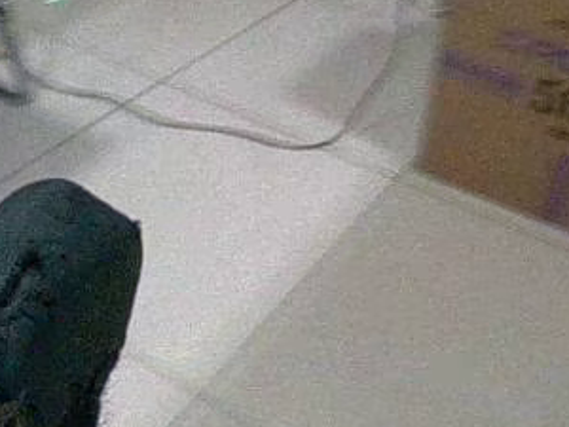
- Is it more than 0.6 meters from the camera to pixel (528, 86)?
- yep
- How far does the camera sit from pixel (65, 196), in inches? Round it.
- 4 inches
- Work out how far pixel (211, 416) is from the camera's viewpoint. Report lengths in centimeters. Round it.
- 98 centimeters
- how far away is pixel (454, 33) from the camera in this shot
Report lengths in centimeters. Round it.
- 110 centimeters
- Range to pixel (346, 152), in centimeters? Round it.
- 136 centimeters
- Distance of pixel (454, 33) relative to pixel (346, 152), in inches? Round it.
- 13 inches
